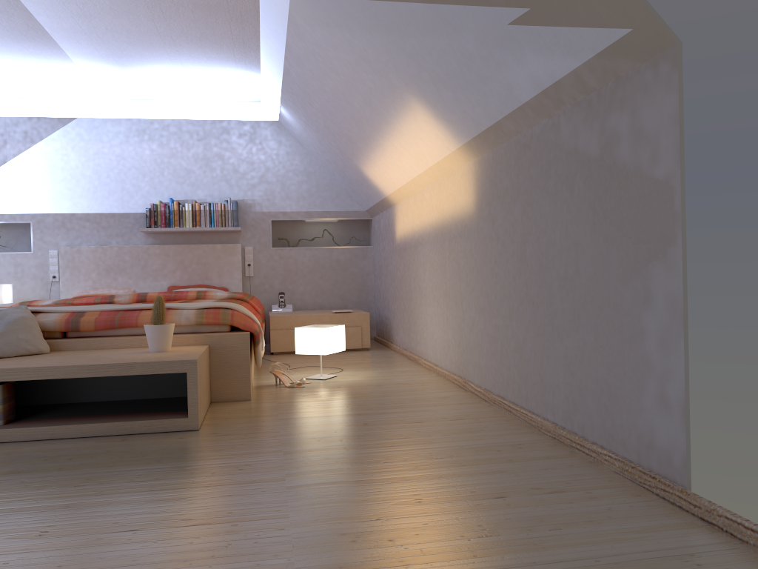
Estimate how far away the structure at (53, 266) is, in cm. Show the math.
Opposite edges: (53, 249), (54, 281)
True size ~ 29.6 cm
Size in pixels = sqrt((54 - 53)**2 + (281 - 249)**2) = 32 px
Focal length ~ 660 px
Depth = focal length * true size / size in pixels = 660 * 29.6 / 32 = 610.5 cm
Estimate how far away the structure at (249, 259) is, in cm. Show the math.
Opposite edges: (248, 246), (249, 277)
True size ~ 30.0 cm
Size in pixels = sqrt((249 - 248)**2 + (277 - 246)**2) = 31 px
Depth = focal length * true size / size in pixels = 660 * 30.0 / 31 = 638.7 cm
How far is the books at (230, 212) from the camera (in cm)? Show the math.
Opposite edges: (229, 198), (230, 227)
True size ~ 27.3 cm
Size in pixels = sqrt((230 - 229)**2 + (227 - 198)**2) = 29 px
Depth = focal length * true size / size in pixels = 660 * 27.3 / 29 = 621.3 cm
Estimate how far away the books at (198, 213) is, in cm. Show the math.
Opposite edges: (194, 200), (195, 227)
True size ~ 26.1 cm
Size in pixels = sqrt((195 - 194)**2 + (227 - 200)**2) = 27 px
Depth = focal length * true size / size in pixels = 660 * 26.1 / 27 = 638.0 cm
